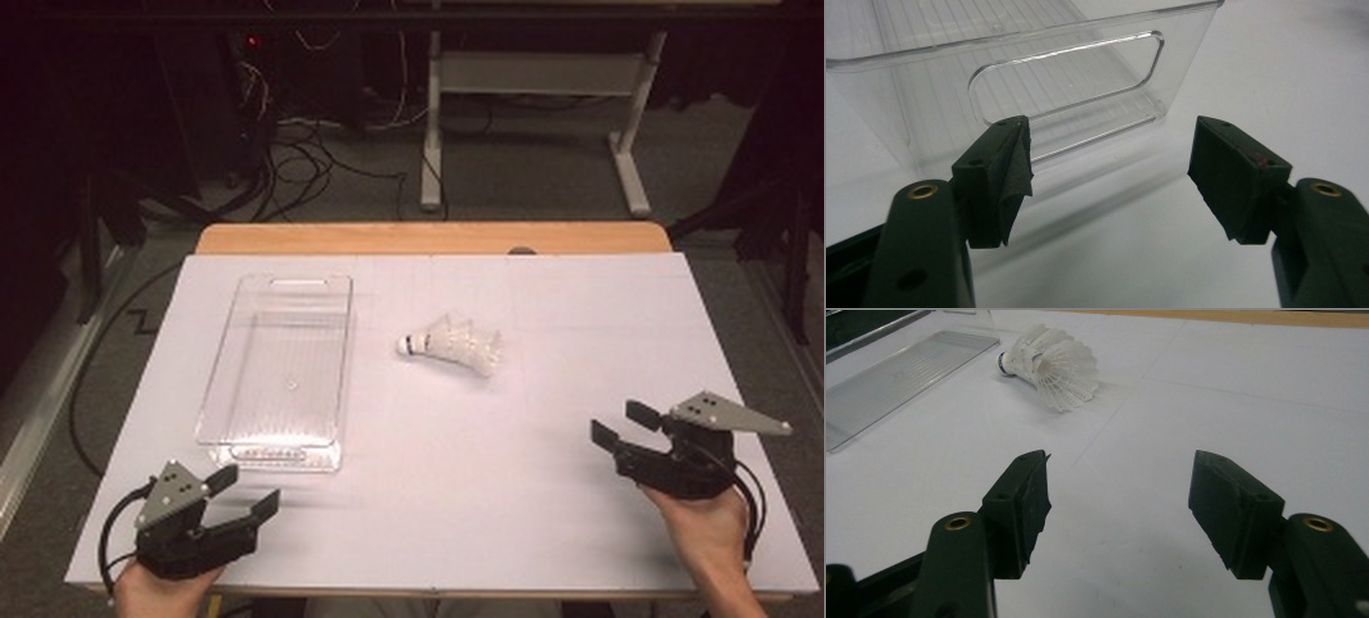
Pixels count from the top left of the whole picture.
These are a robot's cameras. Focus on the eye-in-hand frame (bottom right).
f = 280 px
[request] What depth would a depth sensor at the camera report for point column 896, row 347, in millimeters?
[reply] 445 millimetres
[request] Please report the distance between the lens and the shuttlecocks at column 1050, row 364. Answer in millimeters.
[reply] 261 millimetres
[request] Measure point column 1013, row 341 to the shuttlecocks at column 1050, row 364, straight line. Answer in millimeters.
[reply] 182 millimetres
[request] Any idea how far point column 865, row 442 is from point column 896, row 347, in millimeters?
[reply] 252 millimetres
